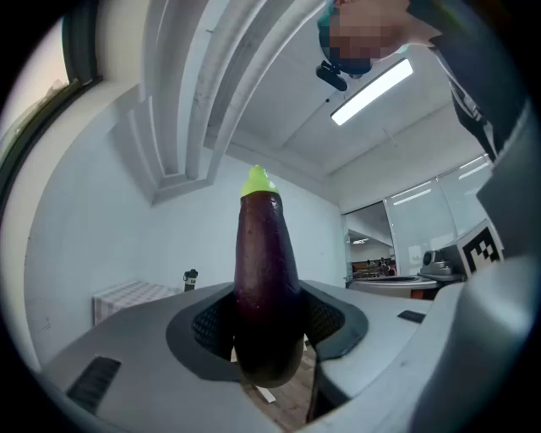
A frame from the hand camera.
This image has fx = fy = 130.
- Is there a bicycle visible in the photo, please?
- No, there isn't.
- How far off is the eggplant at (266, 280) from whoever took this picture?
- approx. 7 centimetres
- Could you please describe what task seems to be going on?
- The gripper seems to be picking up or holding an eggplant.
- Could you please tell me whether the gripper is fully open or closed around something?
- Closed around something
